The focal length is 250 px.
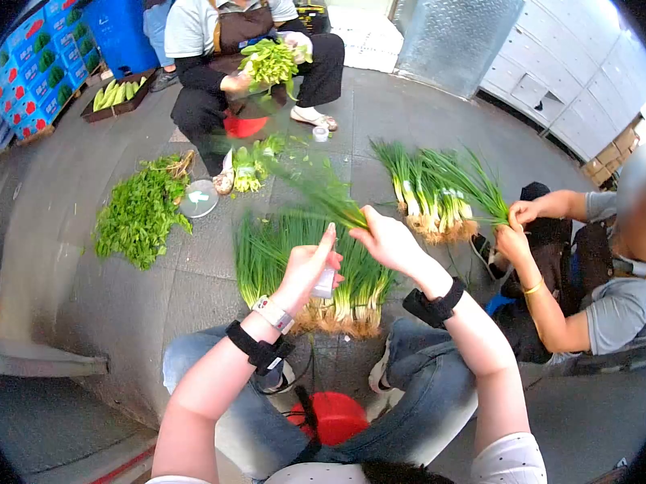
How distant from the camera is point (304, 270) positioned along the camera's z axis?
0.33 m

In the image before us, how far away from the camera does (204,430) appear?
0.20 metres

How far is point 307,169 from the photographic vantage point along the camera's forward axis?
1015mm

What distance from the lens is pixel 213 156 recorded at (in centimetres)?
77.8

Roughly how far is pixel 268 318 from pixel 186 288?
26.17 inches

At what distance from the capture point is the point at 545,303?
37.1cm

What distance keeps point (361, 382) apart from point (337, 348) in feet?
0.49

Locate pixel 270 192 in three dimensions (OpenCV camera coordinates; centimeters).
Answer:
(-20.2, -19.2, 94.1)

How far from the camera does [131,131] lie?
41.58 inches

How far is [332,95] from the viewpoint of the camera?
954 millimetres

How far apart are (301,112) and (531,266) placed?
1102 millimetres

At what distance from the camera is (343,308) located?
719mm

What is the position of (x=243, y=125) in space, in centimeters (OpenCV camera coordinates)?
(-31.6, -46.9, 87.9)

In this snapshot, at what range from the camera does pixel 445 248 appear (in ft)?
3.10

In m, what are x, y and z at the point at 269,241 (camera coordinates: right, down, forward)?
(-0.183, -0.003, 0.834)

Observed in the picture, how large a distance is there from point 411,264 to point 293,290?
6.29 inches

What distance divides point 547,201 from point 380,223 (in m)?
0.61
